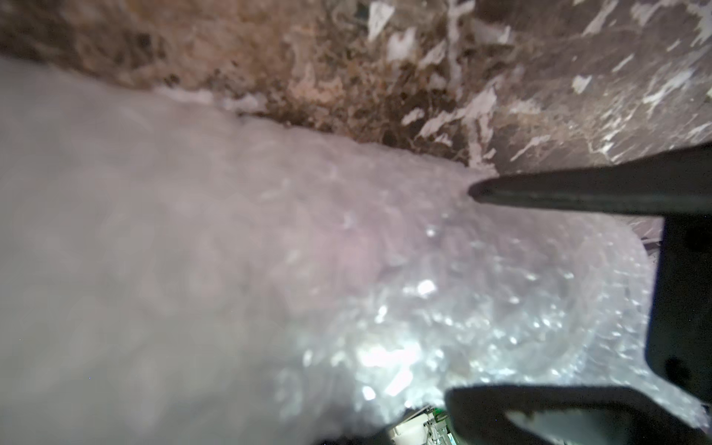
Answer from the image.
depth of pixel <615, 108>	12 cm
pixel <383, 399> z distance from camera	6 cm
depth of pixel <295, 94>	7 cm
